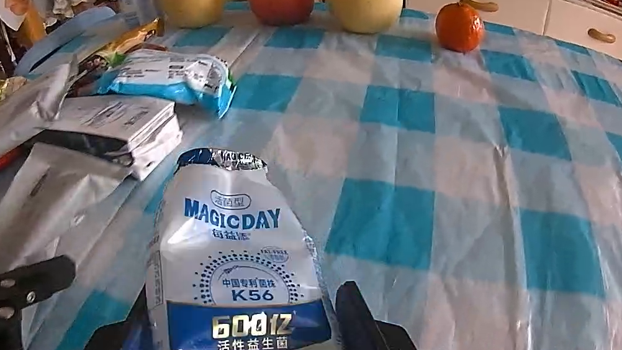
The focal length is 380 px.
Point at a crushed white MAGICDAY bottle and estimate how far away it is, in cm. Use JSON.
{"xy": [239, 281], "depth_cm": 10.3}
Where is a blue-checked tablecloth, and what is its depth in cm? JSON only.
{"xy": [500, 218], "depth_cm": 18.8}
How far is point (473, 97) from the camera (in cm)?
27.1
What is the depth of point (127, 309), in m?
0.182
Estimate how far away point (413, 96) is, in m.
0.279
